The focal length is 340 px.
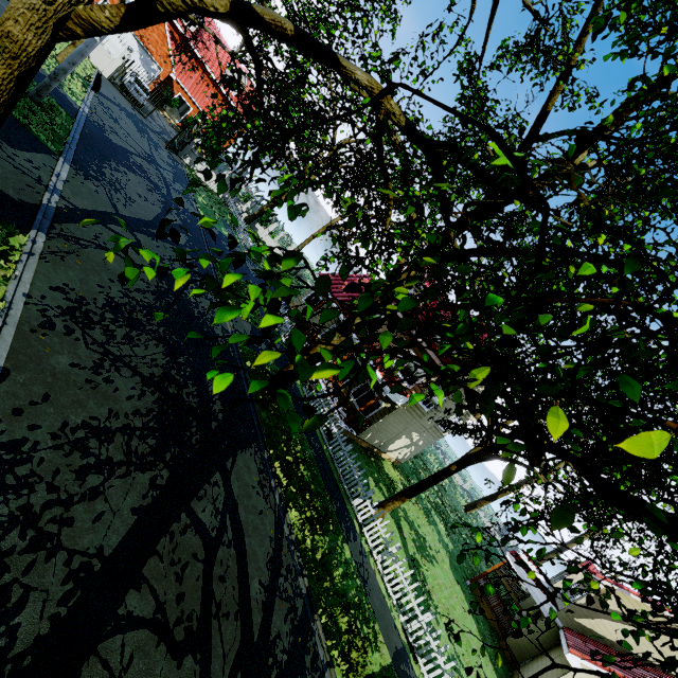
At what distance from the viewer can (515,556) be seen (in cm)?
2083

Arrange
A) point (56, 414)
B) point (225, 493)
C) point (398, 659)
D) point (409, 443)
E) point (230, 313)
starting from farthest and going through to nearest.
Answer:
point (409, 443) > point (398, 659) > point (225, 493) > point (56, 414) > point (230, 313)

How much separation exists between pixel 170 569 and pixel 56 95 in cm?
1799

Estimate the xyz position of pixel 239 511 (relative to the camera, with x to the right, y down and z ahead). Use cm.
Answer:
(-229, 398, 784)

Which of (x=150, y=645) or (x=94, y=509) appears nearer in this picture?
(x=150, y=645)

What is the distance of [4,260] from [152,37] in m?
32.5

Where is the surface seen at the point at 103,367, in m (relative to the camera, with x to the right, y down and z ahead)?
(-4.89, 0.58, 7.03)

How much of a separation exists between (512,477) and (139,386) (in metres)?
7.82

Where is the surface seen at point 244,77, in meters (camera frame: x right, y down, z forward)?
(-10.23, -28.16, 36.56)

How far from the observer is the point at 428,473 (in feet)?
114

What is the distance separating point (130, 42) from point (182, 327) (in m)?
31.4

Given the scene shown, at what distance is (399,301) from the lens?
7.16 feet

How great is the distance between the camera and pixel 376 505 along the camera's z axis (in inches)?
551

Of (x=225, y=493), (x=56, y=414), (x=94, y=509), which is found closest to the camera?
(x=94, y=509)

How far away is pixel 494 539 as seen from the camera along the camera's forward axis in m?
4.64

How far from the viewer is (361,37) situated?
13109mm

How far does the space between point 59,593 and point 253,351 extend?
35.4 ft

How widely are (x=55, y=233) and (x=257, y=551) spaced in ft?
29.7

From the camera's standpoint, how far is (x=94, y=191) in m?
11.5

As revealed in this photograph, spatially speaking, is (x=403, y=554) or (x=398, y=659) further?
(x=403, y=554)

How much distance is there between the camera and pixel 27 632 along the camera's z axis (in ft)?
12.3

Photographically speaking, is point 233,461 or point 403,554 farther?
point 403,554

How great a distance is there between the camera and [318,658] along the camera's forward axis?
7.14 meters
